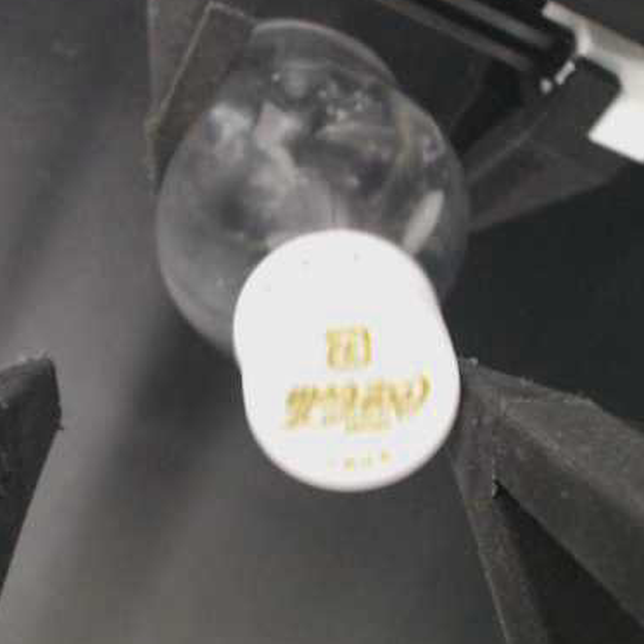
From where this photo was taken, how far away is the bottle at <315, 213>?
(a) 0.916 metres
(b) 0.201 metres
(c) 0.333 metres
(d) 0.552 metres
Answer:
b
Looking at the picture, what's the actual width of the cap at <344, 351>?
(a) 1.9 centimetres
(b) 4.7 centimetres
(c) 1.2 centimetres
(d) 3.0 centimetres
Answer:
d
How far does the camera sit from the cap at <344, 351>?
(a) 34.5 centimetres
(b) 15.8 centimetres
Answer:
b
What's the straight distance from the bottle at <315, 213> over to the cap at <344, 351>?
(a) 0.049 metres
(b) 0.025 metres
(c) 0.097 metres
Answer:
a
